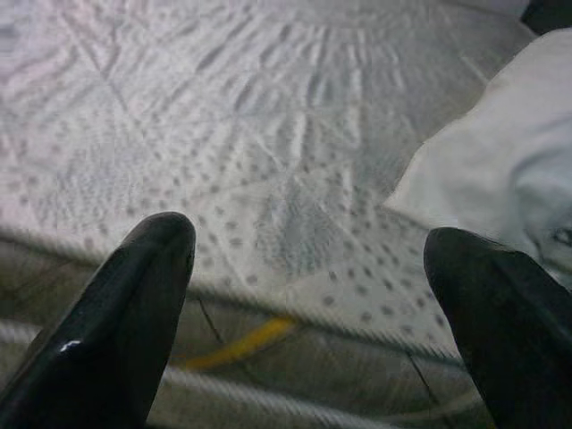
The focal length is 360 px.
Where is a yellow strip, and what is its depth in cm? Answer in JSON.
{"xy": [240, 343], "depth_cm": 23.4}
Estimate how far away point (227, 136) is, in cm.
35.5
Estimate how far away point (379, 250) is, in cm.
28.8
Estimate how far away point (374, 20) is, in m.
0.83
